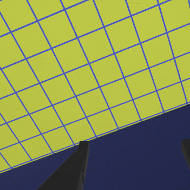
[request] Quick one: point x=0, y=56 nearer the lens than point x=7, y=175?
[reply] Yes.
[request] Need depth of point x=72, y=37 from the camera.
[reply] 17.7 centimeters.
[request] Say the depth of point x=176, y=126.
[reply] 119.8 centimeters.
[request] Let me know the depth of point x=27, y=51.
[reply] 18.4 centimeters.
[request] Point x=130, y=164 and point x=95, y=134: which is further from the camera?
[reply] Point x=130, y=164.
